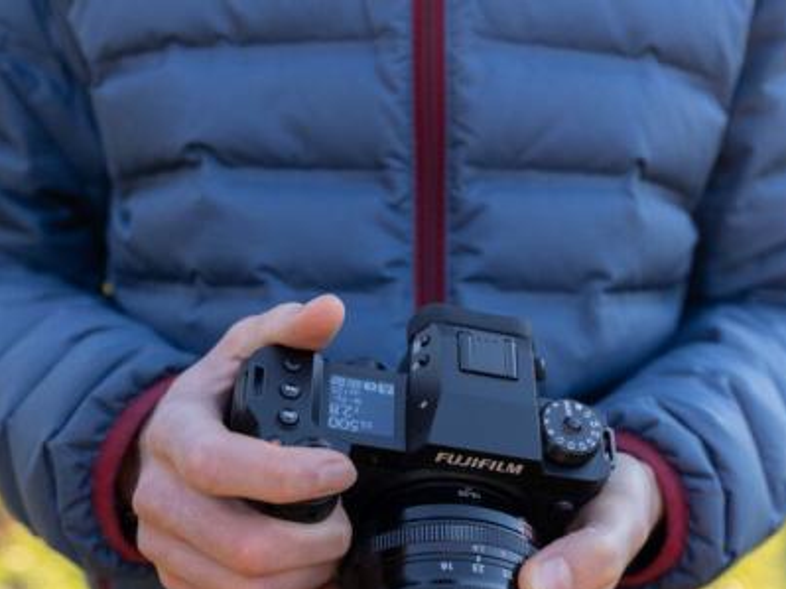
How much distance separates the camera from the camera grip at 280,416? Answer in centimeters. 68.3 centimeters
